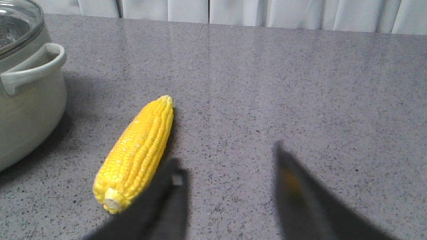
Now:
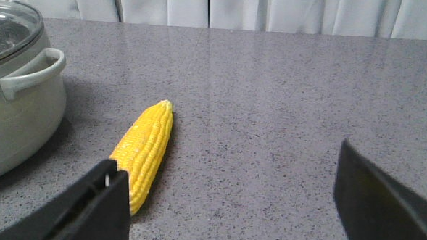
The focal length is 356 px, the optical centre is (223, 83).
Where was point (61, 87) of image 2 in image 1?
[62, 82]
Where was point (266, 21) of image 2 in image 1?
[266, 16]
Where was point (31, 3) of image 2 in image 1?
out of view
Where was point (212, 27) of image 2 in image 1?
[212, 22]
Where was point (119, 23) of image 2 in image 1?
[120, 19]
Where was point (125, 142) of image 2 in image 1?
[125, 137]
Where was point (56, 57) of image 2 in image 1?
[57, 52]
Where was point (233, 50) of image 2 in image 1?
[233, 46]
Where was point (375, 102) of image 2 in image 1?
[376, 98]
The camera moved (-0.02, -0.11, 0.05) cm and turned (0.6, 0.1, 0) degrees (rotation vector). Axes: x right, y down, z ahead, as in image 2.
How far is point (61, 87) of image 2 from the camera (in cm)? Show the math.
Match in image 1: (62, 82)
Lens distortion: small
With the camera's turn undone = (62, 82) rotated by (-0.6, -0.1, 0) degrees = (61, 86)
Disparity in y = 86 - 87 = -1 px, too small to triangulate
Depth ≈ 44.2 cm
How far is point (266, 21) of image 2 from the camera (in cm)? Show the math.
Match in image 1: (266, 16)
Lens distortion: small
With the camera's turn undone = (266, 16) rotated by (-0.6, -0.1, 0) degrees = (265, 20)
Disparity in x = 265 - 266 = -1 px, too small to triangulate
Depth ≈ 76.2 cm
